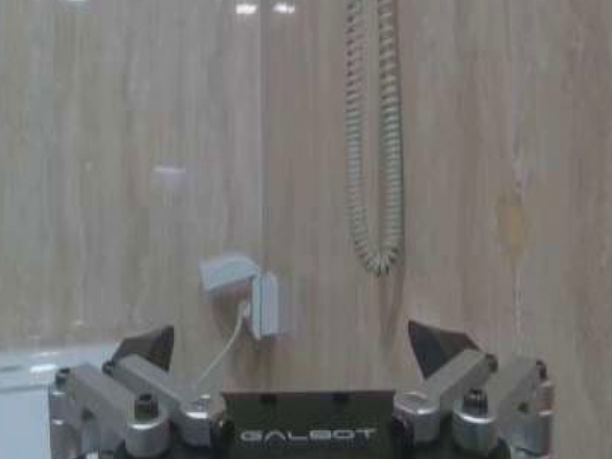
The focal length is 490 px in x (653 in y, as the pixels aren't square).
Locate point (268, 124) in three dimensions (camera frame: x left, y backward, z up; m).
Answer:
(0.078, -1.021, 0.164)

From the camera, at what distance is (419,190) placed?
448 mm

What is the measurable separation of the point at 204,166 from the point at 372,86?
622 mm

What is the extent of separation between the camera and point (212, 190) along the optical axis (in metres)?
1.061

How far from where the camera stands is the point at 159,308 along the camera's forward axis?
102.3cm

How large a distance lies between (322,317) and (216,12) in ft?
2.061

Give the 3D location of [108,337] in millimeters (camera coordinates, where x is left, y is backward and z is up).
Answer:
(402, -988, -165)

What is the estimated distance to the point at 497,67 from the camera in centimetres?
35.0

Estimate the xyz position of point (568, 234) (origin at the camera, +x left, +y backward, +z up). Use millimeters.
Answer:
(-152, -293, -2)

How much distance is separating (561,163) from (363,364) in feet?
1.028

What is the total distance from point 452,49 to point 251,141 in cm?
72.6

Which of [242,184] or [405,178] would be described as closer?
[405,178]

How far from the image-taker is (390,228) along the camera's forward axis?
0.468 m

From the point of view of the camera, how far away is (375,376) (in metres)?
0.532

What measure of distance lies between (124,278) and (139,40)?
38.3 cm

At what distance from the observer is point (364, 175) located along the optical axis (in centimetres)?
50.6

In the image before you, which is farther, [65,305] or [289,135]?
[65,305]

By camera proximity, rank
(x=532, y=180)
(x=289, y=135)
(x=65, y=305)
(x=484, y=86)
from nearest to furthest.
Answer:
(x=532, y=180)
(x=484, y=86)
(x=289, y=135)
(x=65, y=305)

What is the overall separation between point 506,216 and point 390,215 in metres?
0.140

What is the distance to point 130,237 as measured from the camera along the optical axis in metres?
1.011

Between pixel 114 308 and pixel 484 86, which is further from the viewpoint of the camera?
pixel 114 308

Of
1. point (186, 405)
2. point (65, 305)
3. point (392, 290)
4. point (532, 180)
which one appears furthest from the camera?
point (65, 305)

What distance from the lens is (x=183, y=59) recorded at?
104.8cm
